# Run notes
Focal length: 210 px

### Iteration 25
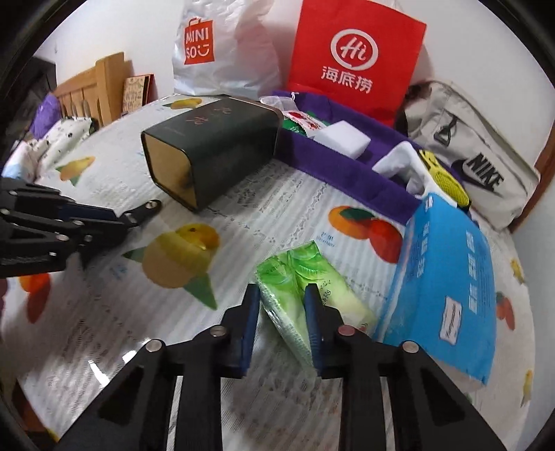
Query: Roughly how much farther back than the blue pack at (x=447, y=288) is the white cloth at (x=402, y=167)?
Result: 12cm.

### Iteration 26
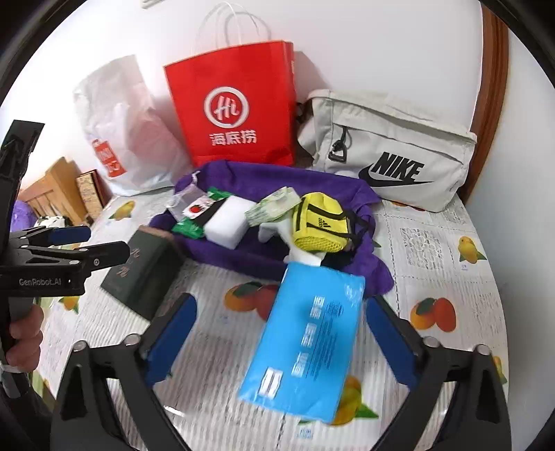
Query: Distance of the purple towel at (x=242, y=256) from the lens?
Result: 27cm.
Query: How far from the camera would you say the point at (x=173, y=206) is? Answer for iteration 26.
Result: 34cm.
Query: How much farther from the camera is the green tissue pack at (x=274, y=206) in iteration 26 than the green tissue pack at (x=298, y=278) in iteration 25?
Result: 14cm.
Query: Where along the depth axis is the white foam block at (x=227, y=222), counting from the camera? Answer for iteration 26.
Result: 31cm.
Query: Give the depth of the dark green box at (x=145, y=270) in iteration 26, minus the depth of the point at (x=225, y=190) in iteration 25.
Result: 4cm.
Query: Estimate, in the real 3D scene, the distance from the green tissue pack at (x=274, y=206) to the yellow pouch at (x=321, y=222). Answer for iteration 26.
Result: 7cm.
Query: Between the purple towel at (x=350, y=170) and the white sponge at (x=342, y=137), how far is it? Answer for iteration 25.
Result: 6cm.
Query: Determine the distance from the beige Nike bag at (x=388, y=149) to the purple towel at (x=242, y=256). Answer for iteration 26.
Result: 29cm.
